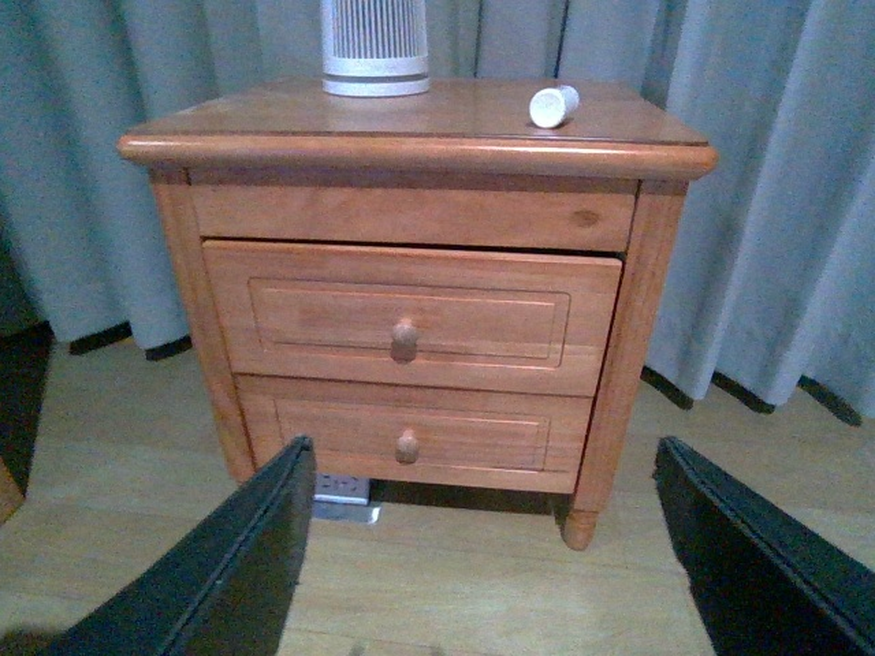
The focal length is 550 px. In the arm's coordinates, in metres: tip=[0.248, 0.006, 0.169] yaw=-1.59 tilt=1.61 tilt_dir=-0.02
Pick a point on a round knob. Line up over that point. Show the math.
Round knob: pixel (402, 338)
Going straight down, the gripper lands: below the image
Error right in the image ≈ -0.048 m
Error up in the image ≈ 0.381 m
Image right, in the arm's axes = (cos(yaw), sin(yaw)) = (cos(-1.59), sin(-1.59)) = (-0.019, -1.000)
Image up, in the arm's axes = (-sin(yaw), cos(yaw)) = (1.000, -0.019)
Move = error right × image right + error up × image up = -0.048 × (-0.019, -1.000) + 0.381 × (1.000, -0.019) = (0.382, 0.041) m
Goal = tip + move = (0.248, 0.006) + (0.382, 0.041) = (0.630, 0.047) m
Distance to move = √(0.382² + 0.041²) = 0.384 m
Lined up to begin with (within 0.02 m)? 0.384 ≥ 0.02, so no
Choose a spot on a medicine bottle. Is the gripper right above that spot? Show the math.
Medicine bottle: pixel (554, 107)
Going straight down, the gripper lands: below the image
Error right in the image ≈ 0.085 m
Error up in the image ≈ 0.396 m
Image right, in the arm's axes = (cos(yaw), sin(yaw)) = (cos(-1.59), sin(-1.59)) = (-0.019, -1.000)
Image up, in the arm's axes = (-sin(yaw), cos(yaw)) = (1.000, -0.019)
Move = error right × image right + error up × image up = 0.085 × (-0.019, -1.000) + 0.396 × (1.000, -0.019) = (0.394, -0.093) m
Goal = tip + move = (0.248, 0.006) + (0.394, -0.093) = (0.642, -0.087) m
Distance to move = √(0.394² + (-0.093)²) = 0.405 m
Lined up (within 0.02 m)? 0.405 ≥ 0.02, so no
